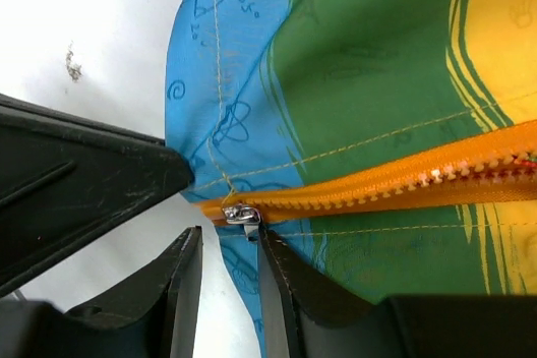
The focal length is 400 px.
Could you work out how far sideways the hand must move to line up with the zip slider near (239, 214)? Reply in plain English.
My estimate is 0.004 m to the right.
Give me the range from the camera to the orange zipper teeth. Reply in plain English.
Close to 0.111 m.
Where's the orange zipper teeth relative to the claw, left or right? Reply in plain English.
It's right for the orange zipper teeth.
